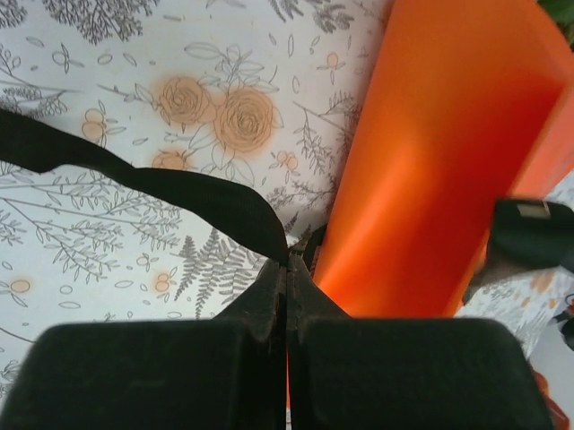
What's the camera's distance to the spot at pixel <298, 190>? Roughly 0.270m
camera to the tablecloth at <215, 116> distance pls Roughly 0.220m
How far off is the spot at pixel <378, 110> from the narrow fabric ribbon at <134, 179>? Roughly 0.159m
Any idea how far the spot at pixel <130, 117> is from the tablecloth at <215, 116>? Roughly 0.050m
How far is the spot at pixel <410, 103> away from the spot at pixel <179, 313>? Roughly 0.213m
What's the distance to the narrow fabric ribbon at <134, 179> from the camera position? Roughly 0.207m
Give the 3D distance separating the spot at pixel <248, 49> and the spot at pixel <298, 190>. Roughly 0.105m
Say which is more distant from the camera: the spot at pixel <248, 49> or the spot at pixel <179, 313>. The spot at pixel <179, 313>
